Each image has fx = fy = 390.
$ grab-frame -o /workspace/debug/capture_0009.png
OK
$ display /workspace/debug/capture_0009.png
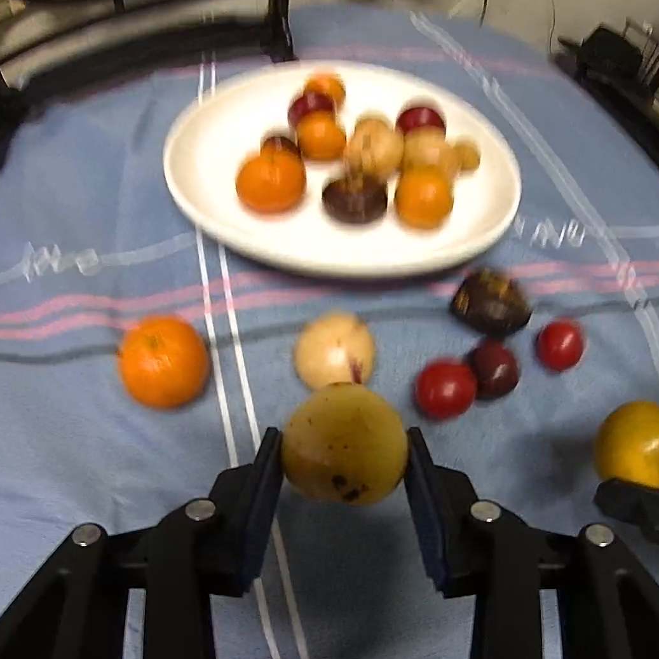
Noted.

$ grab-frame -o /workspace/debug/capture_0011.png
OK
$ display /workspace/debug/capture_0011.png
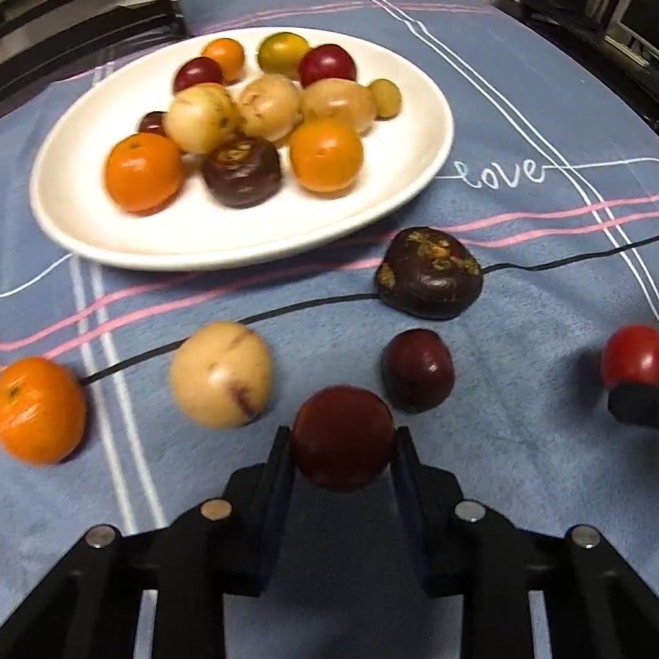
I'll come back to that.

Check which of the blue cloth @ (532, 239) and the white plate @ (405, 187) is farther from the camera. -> The blue cloth
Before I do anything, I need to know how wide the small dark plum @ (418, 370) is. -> 29 mm
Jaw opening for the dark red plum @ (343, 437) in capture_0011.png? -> 29 mm
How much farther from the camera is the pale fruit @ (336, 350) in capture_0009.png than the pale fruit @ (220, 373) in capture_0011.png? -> 49 mm
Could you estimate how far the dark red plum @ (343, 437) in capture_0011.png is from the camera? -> 104 mm
